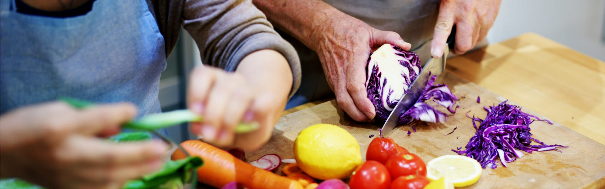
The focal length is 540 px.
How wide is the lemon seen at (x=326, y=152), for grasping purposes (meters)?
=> 0.062 meters.
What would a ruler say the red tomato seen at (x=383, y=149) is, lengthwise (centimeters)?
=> 4.8 centimeters.
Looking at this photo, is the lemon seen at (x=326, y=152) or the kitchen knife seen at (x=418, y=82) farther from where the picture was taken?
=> The kitchen knife.
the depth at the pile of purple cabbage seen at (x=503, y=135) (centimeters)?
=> 72.2 centimeters.
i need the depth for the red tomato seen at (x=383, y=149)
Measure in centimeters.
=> 63.2 centimeters.
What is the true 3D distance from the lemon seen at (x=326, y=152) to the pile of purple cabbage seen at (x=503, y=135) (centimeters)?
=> 27.0 centimeters.
